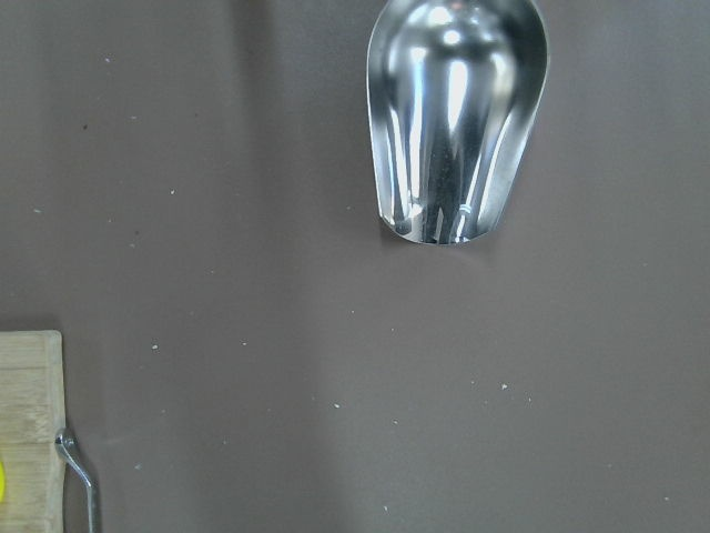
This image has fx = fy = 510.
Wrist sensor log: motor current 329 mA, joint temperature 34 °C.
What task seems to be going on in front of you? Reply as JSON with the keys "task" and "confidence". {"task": "using or positioning a metal scoop over a table", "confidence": "low"}
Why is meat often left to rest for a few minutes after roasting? Resting lets the juices settle back through the meat, so less runs out when it is carved.
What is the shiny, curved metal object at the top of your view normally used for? It looks like a scoop, which is normally used for picking up and pouring loose things such as ice, grains or flour.
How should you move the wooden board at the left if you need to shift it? Grip it firmly by an edge and keep it level so that nothing resting on it slides off.
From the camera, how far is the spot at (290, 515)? 318mm
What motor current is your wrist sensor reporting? 329 mA
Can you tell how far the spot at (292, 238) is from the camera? 318mm
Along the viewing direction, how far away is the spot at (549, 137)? 316mm
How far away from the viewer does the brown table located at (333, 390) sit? 317mm
